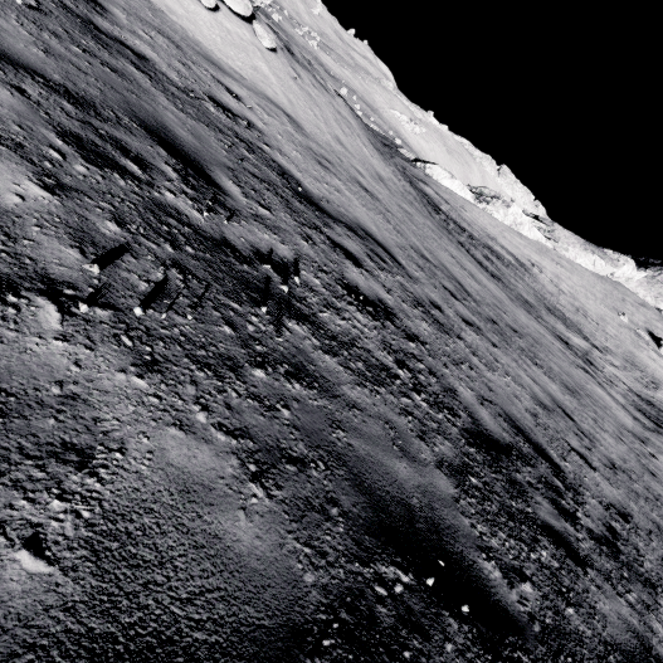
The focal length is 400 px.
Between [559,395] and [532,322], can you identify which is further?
[532,322]

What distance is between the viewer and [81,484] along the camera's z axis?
1308 millimetres

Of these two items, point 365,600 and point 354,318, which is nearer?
point 365,600

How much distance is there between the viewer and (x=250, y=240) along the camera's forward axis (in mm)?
3737

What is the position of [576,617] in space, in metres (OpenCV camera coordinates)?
(1.84, 2.13, 2.96)

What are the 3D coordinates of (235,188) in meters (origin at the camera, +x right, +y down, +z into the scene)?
(-1.02, -1.54, 4.33)

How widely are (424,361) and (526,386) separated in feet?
13.9

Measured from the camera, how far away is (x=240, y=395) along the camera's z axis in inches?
83.5

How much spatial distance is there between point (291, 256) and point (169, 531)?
10.3 feet

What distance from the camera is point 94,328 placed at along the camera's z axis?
1769 mm

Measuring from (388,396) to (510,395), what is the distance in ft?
12.9

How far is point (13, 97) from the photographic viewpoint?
270cm

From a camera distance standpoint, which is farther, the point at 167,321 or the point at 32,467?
the point at 167,321

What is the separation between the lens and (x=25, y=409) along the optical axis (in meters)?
1.37

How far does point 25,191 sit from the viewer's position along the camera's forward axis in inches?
83.3

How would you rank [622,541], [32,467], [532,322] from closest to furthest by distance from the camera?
[32,467]
[622,541]
[532,322]

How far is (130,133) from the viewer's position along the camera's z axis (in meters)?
3.51

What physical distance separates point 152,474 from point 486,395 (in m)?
5.02

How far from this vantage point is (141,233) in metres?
2.59

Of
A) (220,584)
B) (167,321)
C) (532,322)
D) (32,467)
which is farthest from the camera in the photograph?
(532,322)

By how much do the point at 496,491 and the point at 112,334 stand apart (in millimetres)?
3406

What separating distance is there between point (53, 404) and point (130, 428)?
0.26 meters

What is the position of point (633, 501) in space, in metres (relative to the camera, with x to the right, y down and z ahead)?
(5.95, 3.34, 7.75)
